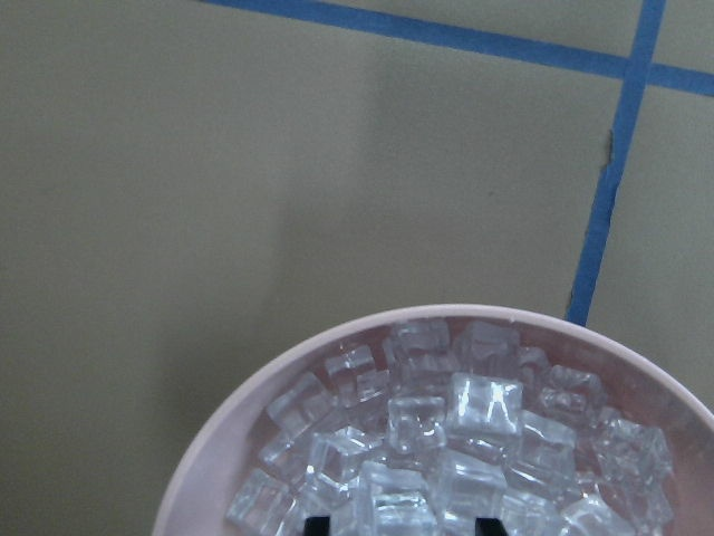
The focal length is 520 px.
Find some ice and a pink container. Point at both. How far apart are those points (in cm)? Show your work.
Ice: at (417, 418), depth ≈ 19.1 cm
Pink container: at (650, 396), depth ≈ 17.1 cm
Gap in the image plane ≈ 7.6 cm
Depth gap = 19.1 - 17.1 = 2.0 cm
Total distance = √(gap in the image plane² + depth gap²) = √(7.6² + 2.0²) = 7.9 cm
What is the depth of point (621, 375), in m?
0.18
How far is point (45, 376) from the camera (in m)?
0.27
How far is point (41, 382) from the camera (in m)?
0.27
